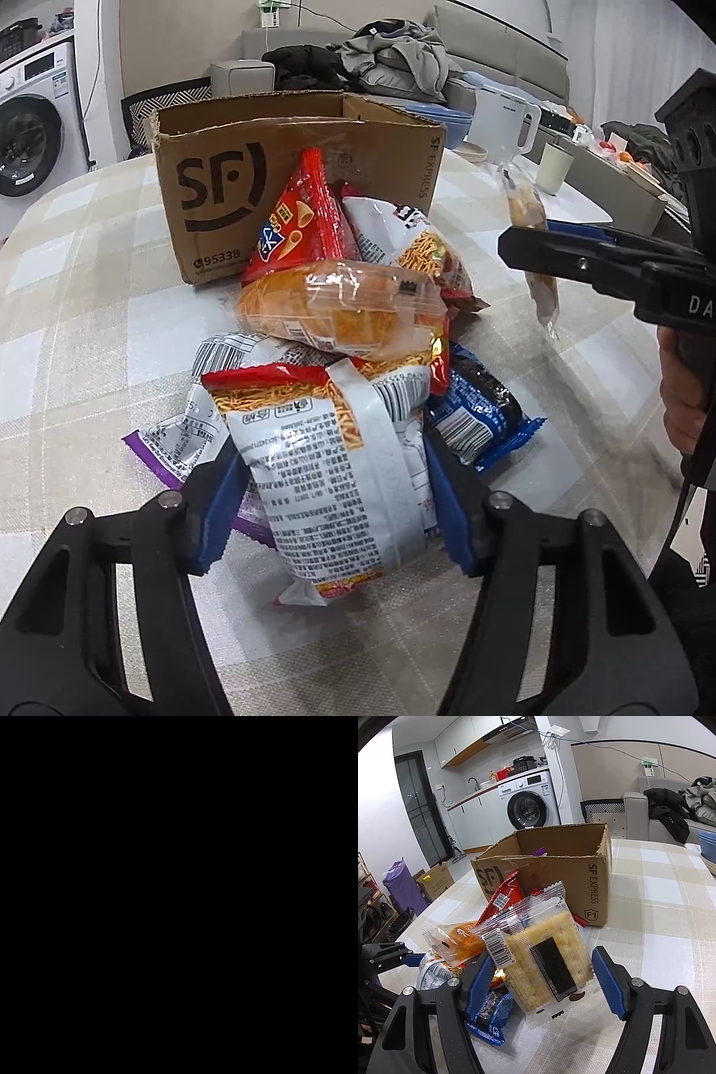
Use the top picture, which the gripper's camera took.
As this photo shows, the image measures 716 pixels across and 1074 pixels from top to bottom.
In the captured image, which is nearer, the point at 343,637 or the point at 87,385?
the point at 343,637

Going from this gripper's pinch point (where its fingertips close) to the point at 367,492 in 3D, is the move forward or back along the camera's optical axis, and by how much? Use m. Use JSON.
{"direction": "back", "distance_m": 0.035}

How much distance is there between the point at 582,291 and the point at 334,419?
42.0 cm

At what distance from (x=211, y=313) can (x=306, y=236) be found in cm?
10.9

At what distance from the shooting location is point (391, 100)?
168.1 centimetres

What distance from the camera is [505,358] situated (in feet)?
0.885

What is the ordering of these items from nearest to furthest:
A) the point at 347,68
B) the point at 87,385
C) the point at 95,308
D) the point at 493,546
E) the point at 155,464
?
1. the point at 493,546
2. the point at 155,464
3. the point at 87,385
4. the point at 95,308
5. the point at 347,68

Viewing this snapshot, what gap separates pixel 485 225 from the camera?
417mm

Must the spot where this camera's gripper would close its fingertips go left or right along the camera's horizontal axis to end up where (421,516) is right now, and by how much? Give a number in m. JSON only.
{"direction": "right", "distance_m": 0.030}

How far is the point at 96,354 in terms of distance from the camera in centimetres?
21.0

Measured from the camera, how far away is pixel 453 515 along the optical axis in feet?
0.263

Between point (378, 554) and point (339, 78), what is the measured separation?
90.91 inches

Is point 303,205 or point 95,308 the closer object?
point 303,205

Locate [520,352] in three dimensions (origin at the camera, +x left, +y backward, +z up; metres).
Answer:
(-0.144, -0.276, 0.004)

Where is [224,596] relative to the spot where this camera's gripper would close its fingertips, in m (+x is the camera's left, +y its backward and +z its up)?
(0.058, -0.005, -0.094)

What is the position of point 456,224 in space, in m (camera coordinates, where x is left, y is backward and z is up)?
(-0.130, -0.403, 0.171)

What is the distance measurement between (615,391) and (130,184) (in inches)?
27.63

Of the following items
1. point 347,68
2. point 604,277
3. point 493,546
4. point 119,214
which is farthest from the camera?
point 347,68

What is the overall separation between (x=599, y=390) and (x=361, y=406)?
0.284m

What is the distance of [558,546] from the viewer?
62 mm

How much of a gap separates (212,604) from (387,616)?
0.092 metres

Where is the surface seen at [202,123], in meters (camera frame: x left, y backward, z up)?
(0.179, -0.298, 0.277)

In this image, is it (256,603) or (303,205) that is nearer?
(256,603)

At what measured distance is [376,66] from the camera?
1609 millimetres

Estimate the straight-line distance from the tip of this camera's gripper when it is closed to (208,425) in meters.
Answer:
0.077

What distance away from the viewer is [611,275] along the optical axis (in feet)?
0.312

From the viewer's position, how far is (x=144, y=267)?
279mm
